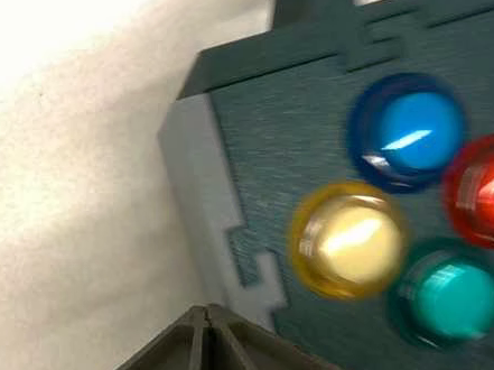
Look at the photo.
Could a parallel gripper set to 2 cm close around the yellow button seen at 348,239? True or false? False
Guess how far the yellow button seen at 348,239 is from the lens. 13.6 cm from the camera.
